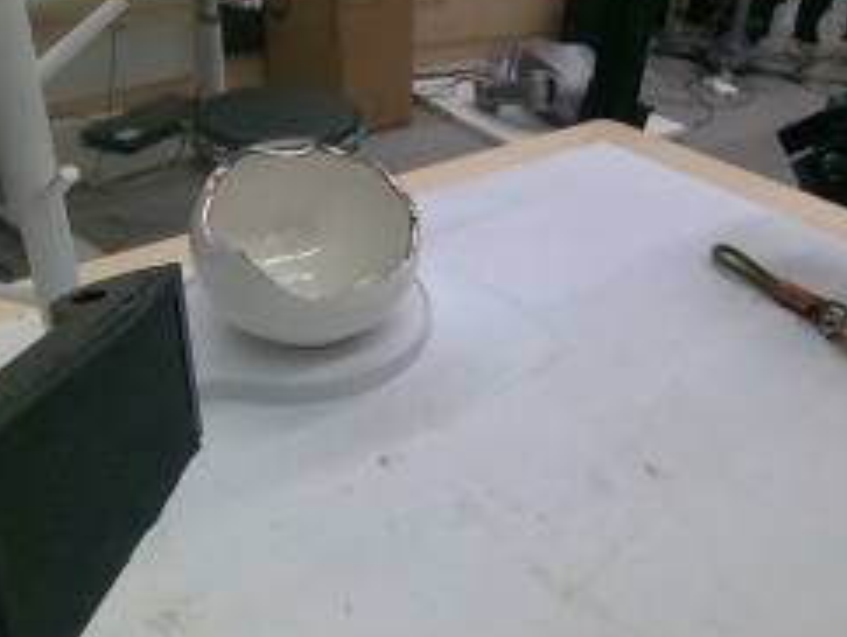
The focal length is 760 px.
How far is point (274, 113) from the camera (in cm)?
141.6
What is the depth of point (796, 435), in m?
0.455
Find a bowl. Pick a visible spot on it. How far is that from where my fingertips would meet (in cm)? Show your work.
Where the fingertips would meet: at (545, 305), depth ≈ 11.4 cm
Bowl: at (306, 215), depth ≈ 50.1 cm
Forward = object depth - fingertip depth = 50.1 - 11.4 = 38.7 cm
Right of the fingertips ≈ -12.4 cm
Down from the fingertips ≈ -3.4 cm
Straight-line distance = √(forward² + right² + down²) = √(38.7² + (-12.4)² + (-3.4)²) = 40.8 cm
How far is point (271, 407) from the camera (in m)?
0.438
